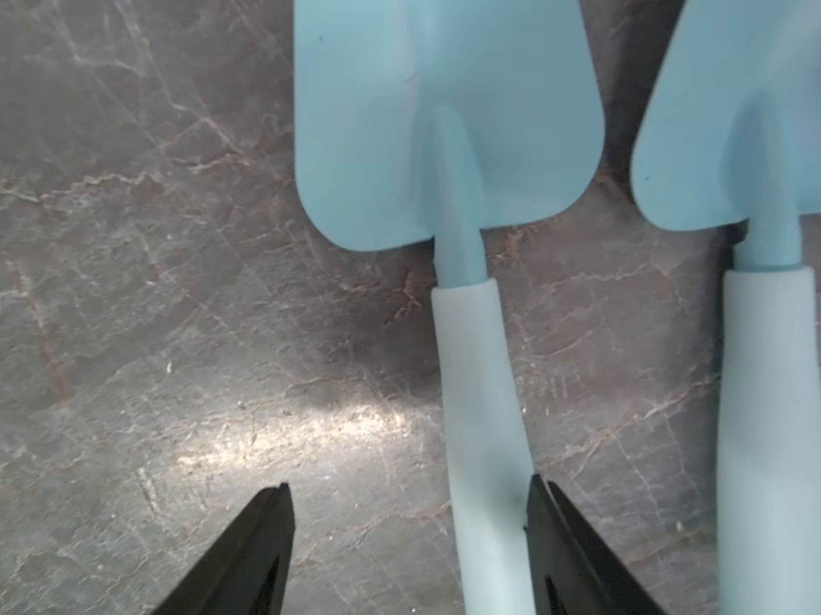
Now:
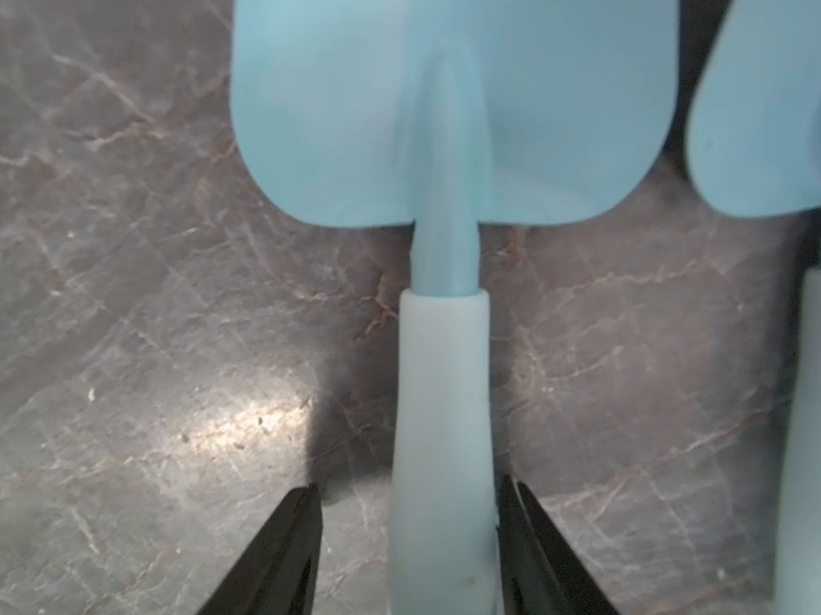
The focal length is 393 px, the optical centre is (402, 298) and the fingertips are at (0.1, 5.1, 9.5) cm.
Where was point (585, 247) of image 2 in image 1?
[562, 252]
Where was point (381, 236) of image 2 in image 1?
[408, 248]
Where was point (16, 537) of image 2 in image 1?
[87, 495]
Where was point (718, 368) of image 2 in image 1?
[666, 349]
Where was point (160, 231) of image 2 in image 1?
[239, 235]
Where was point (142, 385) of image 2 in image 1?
[212, 360]
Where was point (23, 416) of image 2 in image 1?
[109, 386]
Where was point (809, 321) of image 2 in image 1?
[729, 310]
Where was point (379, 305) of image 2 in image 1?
[406, 295]
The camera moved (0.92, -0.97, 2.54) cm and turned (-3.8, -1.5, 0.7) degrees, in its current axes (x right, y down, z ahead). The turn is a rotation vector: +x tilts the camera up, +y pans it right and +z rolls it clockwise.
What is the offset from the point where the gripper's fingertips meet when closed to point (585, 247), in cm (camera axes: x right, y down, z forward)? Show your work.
In image 1: (562, 252)
Lens distortion: small
Corrected for the turn = (562, 252) rotated by (3.8, 1.5, -0.7) degrees = (575, 223)
Shift in y = 223 − 247 = -24 px
Pixels from centre = 223 − 298 = -75 px
Depth = (focal length × move down − pixels from centre × move ahead) ÷ shift = (393 × (-0.97) − (-75) × 2.54) ÷ (-24) = (-381.21 − (-190.5)) ÷ (-24) = -190.71 ÷ (-24) = 7.9 cm
Right of the camera = (x − centre x) × depth ÷ focal length = (585 − 402) × 7.9 ÷ 393 = 3.7 cm
Down from the camera = (y − centre y) × depth ÷ focal length = (247 − 298) × 7.9 ÷ 393 = -1.0 cm
From the fingertips = (right, down, depth) − fingertips = (3.7, -1.0, 7.9) − (0.1, 5.1, 9.5) = (3.6, -6.1, -1.6) cm
Between the fingers? no
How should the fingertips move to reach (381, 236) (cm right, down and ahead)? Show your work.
In image 1: (408, 248)
Lens distortion: small
Corrected for the turn = (408, 248) rotated by (3.8, 1.5, -0.7) degrees = (418, 221)
Shift in x = 418 − 381 = 37 px
Pixels from centre = 418 − 402 = 16 px
Depth = (focal length × move right − pixels from centre × move ahead) ÷ shift = (393 × 0.92 − 16 × 2.54) ÷ 37 = (361.56 − 40.64) ÷ 37 = 320.92 ÷ 37 = 8.7 cm
Right of the camera = (x − centre x) × depth ÷ focal length = (381 − 402) × 8.7 ÷ 393 = -0.5 cm
Down from the camera = (y − centre y) × depth ÷ focal length = (236 − 298) × 8.7 ÷ 393 = -1.4 cm
From the fingertips = (right, down, depth) − fingertips = (-0.5, -1.4, 8.7) − (0.1, 5.1, 9.5) = (-0.6, -6.5, -0.8) cm
Between the fingers? no
